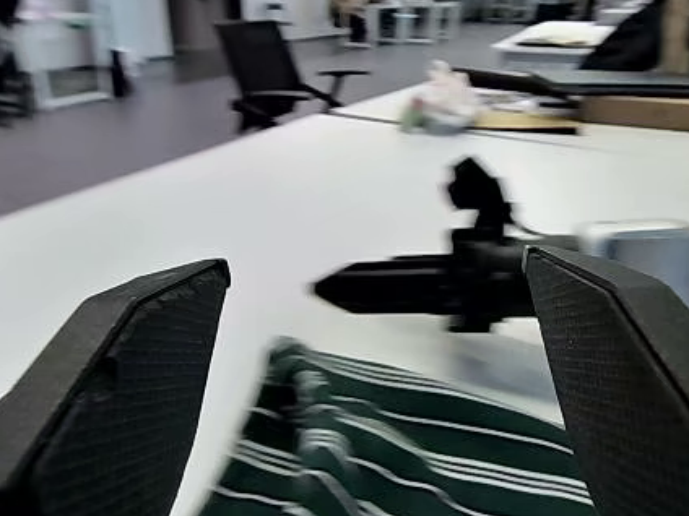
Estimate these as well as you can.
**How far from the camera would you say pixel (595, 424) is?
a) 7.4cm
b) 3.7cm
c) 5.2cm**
a

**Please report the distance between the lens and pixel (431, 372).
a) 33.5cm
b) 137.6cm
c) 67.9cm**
a

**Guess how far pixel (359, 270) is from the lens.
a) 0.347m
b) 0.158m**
a

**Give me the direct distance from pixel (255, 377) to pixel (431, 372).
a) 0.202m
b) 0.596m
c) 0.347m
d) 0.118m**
d

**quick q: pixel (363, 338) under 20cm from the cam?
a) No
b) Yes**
a

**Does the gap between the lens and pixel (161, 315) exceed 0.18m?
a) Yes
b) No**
b

